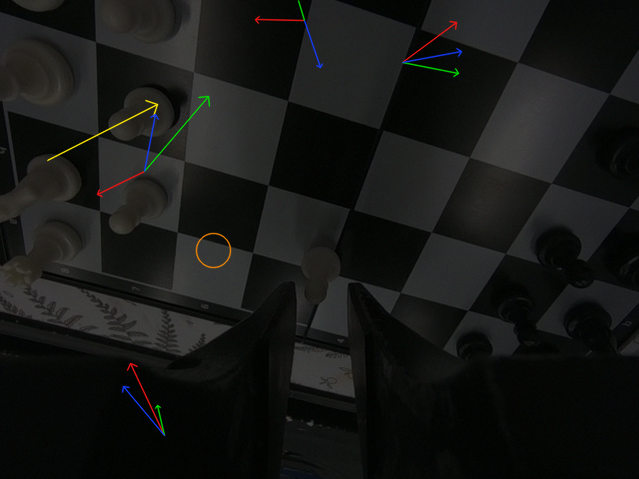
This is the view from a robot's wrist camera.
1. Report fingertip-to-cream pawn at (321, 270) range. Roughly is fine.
About 1 centimetre.
